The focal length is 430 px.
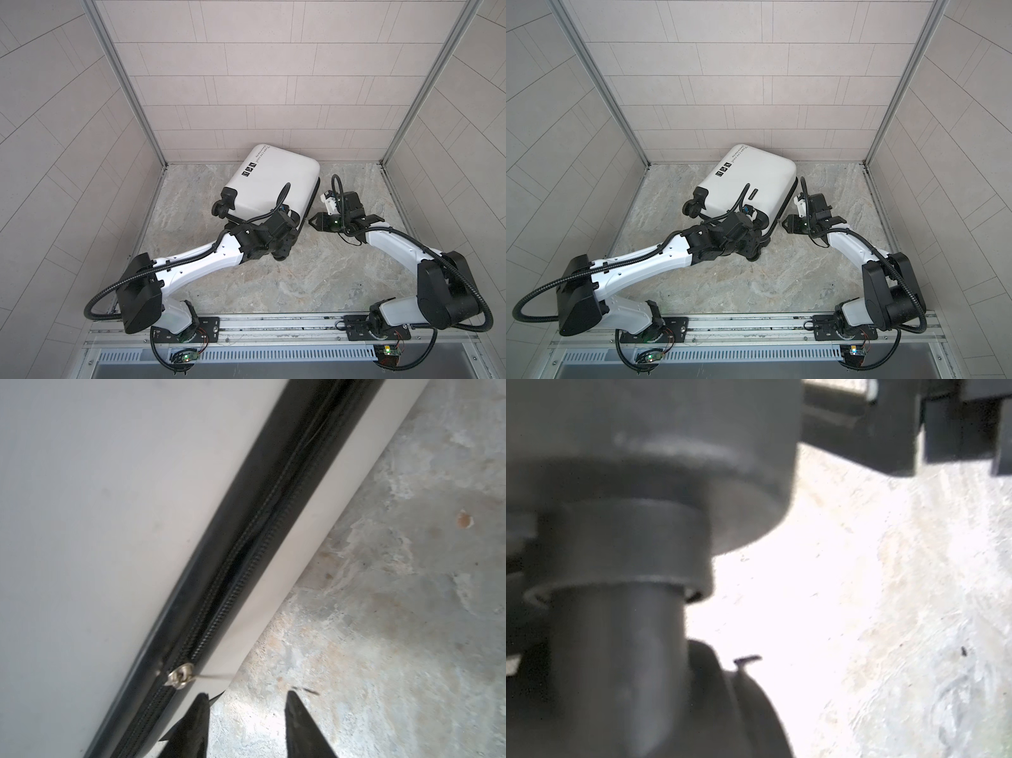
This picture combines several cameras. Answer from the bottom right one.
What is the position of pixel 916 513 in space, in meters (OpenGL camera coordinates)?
(0.112, 0.040, -0.390)

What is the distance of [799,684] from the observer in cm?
31.0

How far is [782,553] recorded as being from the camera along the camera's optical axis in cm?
32.0

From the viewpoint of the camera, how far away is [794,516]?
330mm

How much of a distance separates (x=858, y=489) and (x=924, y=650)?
11.9 centimetres

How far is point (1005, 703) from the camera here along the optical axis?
0.402m

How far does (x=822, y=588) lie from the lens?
33.3 cm

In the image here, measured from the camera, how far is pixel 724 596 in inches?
11.44

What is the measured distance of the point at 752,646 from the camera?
296 millimetres

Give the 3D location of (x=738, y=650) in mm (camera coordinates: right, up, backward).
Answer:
(-15, -50, -290)

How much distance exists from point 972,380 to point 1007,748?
0.329 metres

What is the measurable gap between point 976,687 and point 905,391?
0.938 ft

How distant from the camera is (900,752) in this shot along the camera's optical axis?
0.345m

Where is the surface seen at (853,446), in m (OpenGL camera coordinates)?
(0.031, 0.042, -0.177)

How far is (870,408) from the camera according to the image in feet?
0.554
